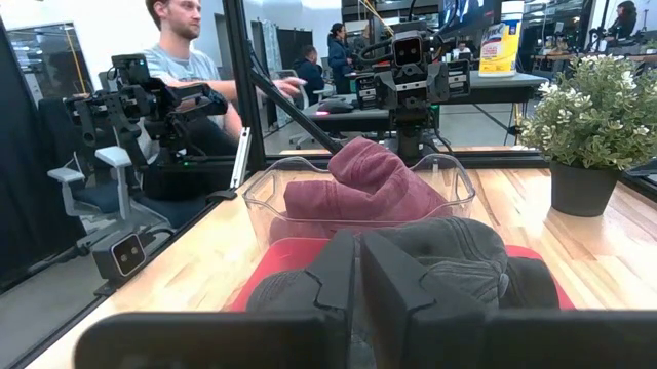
Q: In this wrist-cam shot, is the potted plant at pixel (x=591, y=126) on the left or the right side of the fingers?
A: Right
Q: How far ahead of the fingertips is the potted plant at pixel (x=591, y=126), measured along the gripper's pointing direction?
A: About 31.0 cm
